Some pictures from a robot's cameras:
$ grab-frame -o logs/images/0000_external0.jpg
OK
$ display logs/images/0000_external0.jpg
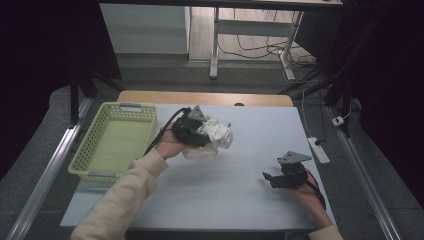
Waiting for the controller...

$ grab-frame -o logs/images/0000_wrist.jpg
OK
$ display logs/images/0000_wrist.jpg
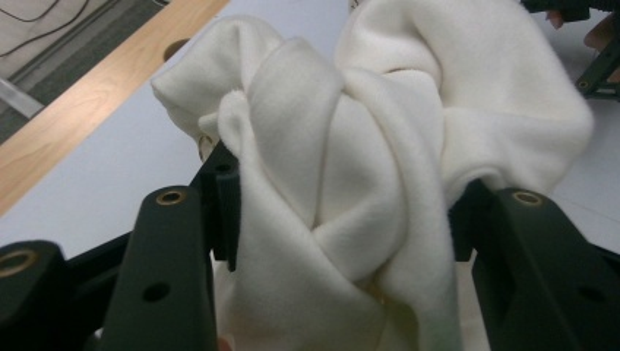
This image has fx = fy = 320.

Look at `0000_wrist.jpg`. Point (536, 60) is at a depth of 8.7 centimeters.
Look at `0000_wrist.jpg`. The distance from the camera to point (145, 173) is 28.3 centimeters.
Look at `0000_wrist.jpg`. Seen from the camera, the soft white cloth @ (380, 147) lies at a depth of 7.2 centimeters.
